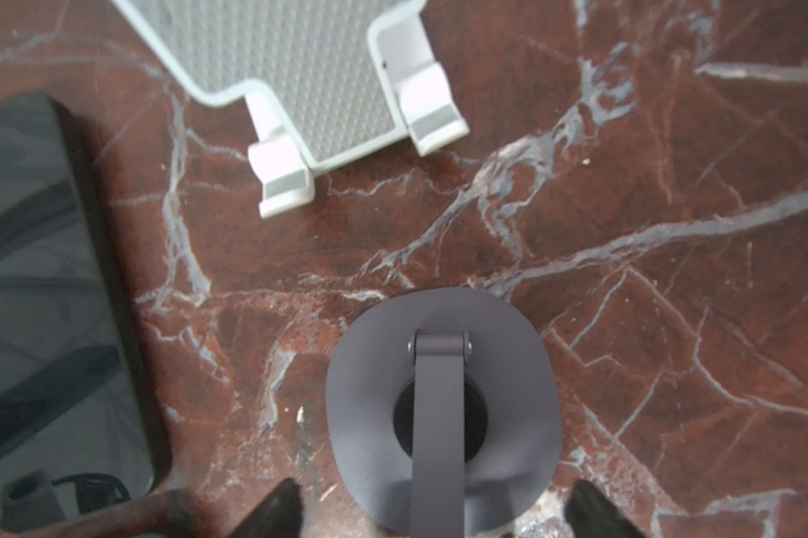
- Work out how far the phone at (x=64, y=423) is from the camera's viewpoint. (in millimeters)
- roughly 128 millimetres
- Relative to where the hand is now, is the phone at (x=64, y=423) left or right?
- left
